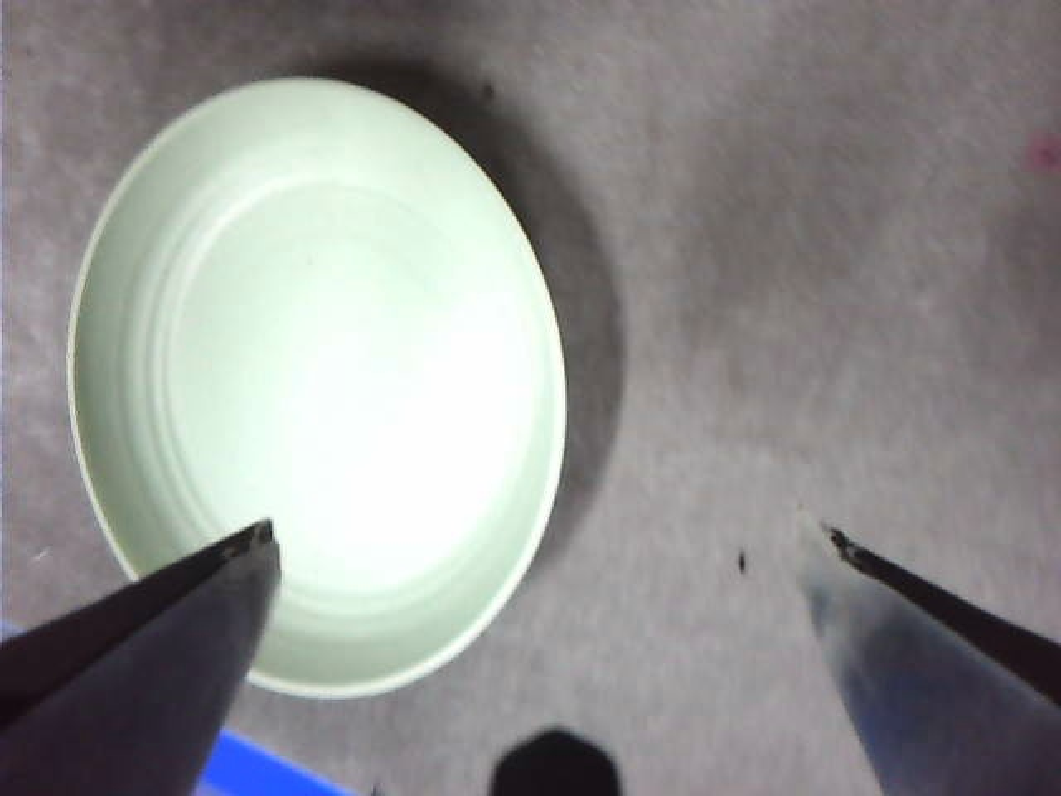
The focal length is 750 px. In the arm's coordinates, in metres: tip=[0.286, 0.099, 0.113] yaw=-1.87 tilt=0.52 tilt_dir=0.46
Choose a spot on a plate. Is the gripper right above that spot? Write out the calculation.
Plate: pixel (314, 382)
Spot straight below the gripper: (665, 478)
Error right in the image ≈ -0.128 m
Error up in the image ≈ 0.029 m
Image right, in the arm's axes = (cos(yaw), sin(yaw)) = (cos(-1.87), sin(-1.87)) = (-0.295, -0.956)
Image up, in the arm's axes = (-sin(yaw), cos(yaw)) = (0.956, -0.295)
Move = error right × image right + error up × image up = -0.128 × (-0.295, -0.956) + 0.029 × (0.956, -0.295) = (0.065, 0.114) m
Goal = tip + move = (0.286, 0.099) + (0.065, 0.114) = (0.351, 0.213) m
Length of the move = √(0.065² + 0.114²) = 0.131 m
Lined up (within 0.02 m)? 0.131 ≥ 0.02, so no
